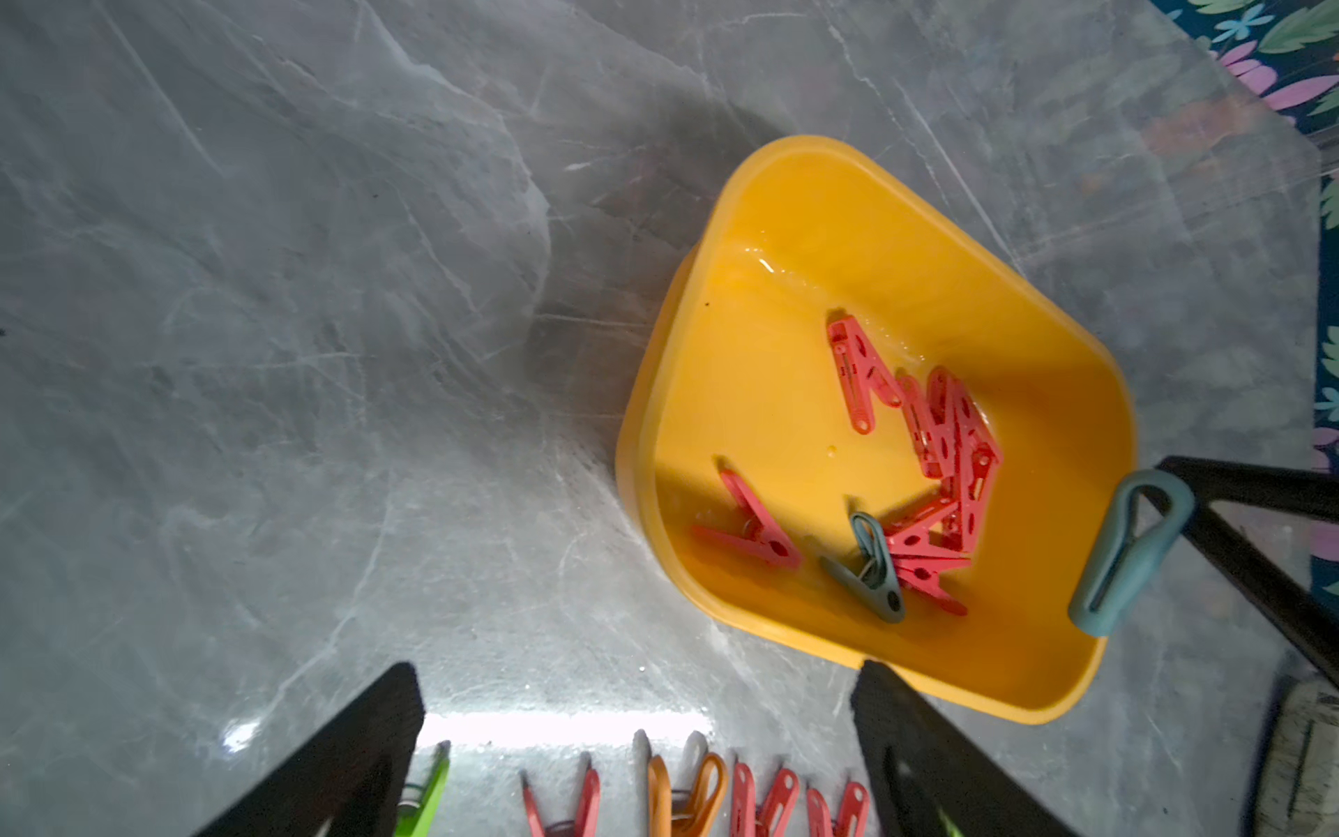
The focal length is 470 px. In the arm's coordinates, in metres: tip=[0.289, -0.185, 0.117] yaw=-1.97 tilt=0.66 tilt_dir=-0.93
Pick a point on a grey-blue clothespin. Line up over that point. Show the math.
Grey-blue clothespin: pixel (1130, 552)
Where the gripper would land: (555, 574)
Error right in the picture ≈ 0.160 m
Error up in the picture ≈ 0.014 m
Picture right, in the arm's axes = (cos(yaw), sin(yaw)) = (cos(-1.97), sin(-1.97)) = (-0.389, -0.921)
Picture up, in the arm's axes = (-sin(yaw), cos(yaw)) = (0.921, -0.389)
Move = error right * picture right + error up * picture up = 0.160 * (-0.389, -0.921) + 0.014 * (0.921, -0.389) = (-0.049, -0.153) m
New position = tip + move = (0.289, -0.185) + (-0.049, -0.153) = (0.240, -0.338) m
Distance to move = sqrt((-0.049)^2 + (-0.153)^2) = 0.161 m
Lined up before moving (within 0.02 m)? 0.161 >= 0.02, so no
